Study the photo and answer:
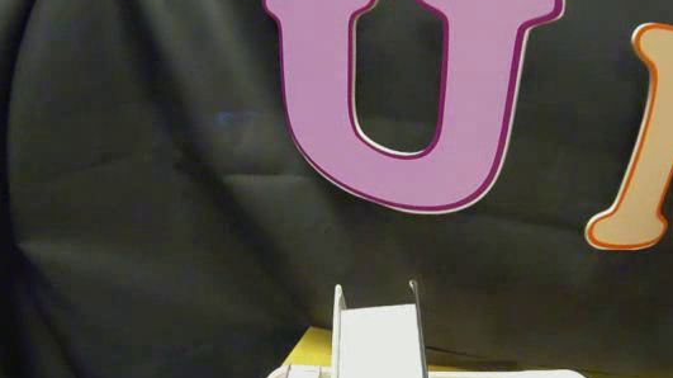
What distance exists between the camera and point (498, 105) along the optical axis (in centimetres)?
35.4

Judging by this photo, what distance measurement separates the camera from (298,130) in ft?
1.656

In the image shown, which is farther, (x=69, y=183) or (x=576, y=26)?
(x=69, y=183)

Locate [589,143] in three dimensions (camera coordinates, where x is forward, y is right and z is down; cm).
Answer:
(36.8, 26.0, -6.9)

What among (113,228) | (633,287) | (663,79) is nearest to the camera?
(663,79)

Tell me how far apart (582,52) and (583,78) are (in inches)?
1.23

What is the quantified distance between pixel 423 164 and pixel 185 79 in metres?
0.329

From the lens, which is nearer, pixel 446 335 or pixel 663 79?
pixel 663 79

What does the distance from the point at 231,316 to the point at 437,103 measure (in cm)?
47.1

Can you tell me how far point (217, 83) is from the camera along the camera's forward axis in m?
0.496

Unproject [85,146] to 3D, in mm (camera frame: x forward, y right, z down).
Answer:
(458, -327, -83)

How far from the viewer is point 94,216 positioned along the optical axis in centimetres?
47.8

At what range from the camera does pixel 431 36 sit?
0.387 metres

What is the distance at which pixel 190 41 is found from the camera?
474 mm

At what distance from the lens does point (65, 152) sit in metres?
0.442

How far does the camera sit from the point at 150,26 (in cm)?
46.3

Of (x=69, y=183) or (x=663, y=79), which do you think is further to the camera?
(x=69, y=183)

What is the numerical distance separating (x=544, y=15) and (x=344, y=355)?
1.095 feet

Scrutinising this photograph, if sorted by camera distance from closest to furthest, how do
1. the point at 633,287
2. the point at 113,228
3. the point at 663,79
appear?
1. the point at 663,79
2. the point at 633,287
3. the point at 113,228

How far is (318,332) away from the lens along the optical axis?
691 millimetres

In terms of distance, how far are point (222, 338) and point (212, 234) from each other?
0.642 feet

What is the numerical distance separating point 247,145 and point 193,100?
0.339ft

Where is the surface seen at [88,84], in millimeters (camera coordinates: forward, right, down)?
(442, -322, -174)
